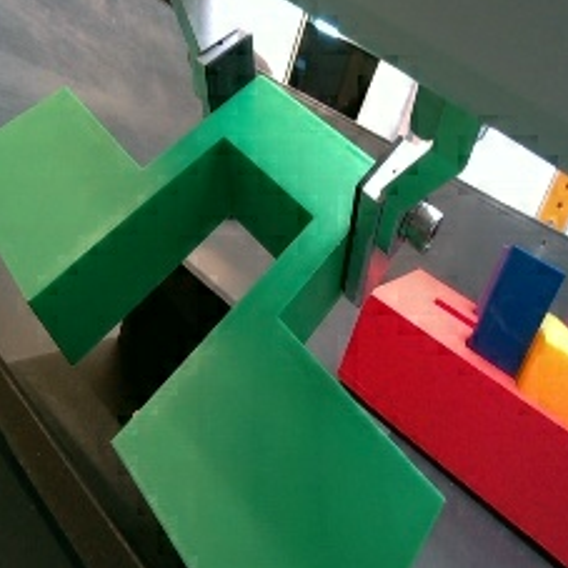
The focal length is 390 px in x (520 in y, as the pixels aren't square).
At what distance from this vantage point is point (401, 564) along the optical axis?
0.242ft

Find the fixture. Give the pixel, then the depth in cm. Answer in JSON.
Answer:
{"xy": [173, 346], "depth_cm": 16.8}

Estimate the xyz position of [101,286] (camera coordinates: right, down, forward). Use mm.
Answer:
(-54, 1, 114)

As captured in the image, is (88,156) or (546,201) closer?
(88,156)

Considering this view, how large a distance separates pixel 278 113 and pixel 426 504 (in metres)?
0.099

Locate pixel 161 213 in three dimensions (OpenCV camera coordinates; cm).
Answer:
(-3.8, -1.6, 12.0)

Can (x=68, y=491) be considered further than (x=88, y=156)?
No

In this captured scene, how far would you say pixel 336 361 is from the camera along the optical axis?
29.7cm

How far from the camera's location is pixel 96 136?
125mm

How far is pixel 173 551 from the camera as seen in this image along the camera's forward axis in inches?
4.44

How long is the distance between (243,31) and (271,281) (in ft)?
0.248

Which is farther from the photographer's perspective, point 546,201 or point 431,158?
point 546,201

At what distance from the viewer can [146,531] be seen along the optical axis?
0.114 metres

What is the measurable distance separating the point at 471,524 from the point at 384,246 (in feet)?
0.540

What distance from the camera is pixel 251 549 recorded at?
73 mm

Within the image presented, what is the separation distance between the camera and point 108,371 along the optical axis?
16.0 cm

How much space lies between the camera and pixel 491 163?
111.9cm

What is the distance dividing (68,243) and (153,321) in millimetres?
69
